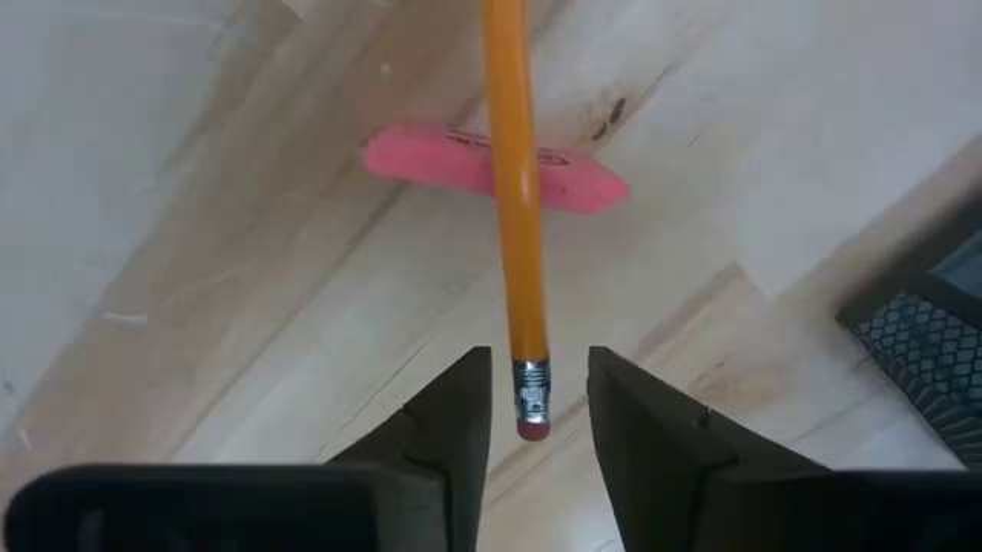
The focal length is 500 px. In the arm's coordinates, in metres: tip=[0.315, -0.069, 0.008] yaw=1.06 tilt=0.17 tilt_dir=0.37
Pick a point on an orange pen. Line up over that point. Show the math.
Orange pen: at (507, 40)
Where the gripper would land: (540, 362)
Error right in the image: about -0.008 m
Error up in the image: about 0.064 m
Image right, in the arm's axes = (cos(yaw), sin(yaw)) = (cos(1.06), sin(1.06)) = (0.489, 0.872)
Image up, in the arm's axes = (-sin(yaw), cos(yaw)) = (-0.872, 0.489)
Move = error right * image right + error up * image up = -0.008 * (0.489, 0.872) + 0.064 * (-0.872, 0.489) = (-0.060, 0.024) m
New position = tip + move = (0.315, -0.069) + (-0.060, 0.024) = (0.255, -0.045) m
Length of the move = sqrt((-0.060)^2 + 0.024^2) = 0.065 m
Lined up already (within 0.02 m)? 0.065 >= 0.02, so no
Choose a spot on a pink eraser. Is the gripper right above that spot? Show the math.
Pink eraser: at (427, 154)
Where the gripper would land: (540, 362)
Error right in the image: about -0.021 m
Error up in the image: about 0.046 m
Image right, in the arm's axes = (cos(yaw), sin(yaw)) = (cos(1.06), sin(1.06)) = (0.489, 0.872)
Image up, in the arm's axes = (-sin(yaw), cos(yaw)) = (-0.872, 0.489)
Move = error right * image right + error up * image up = -0.021 * (0.489, 0.872) + 0.046 * (-0.872, 0.489) = (-0.050, 0.004) m
New position = tip + move = (0.315, -0.069) + (-0.050, 0.004) = (0.265, -0.065) m
Length of the move = sqrt((-0.050)^2 + 0.004^2) = 0.050 m
Lined up (within 0.02 m)? 0.050 >= 0.02, so no
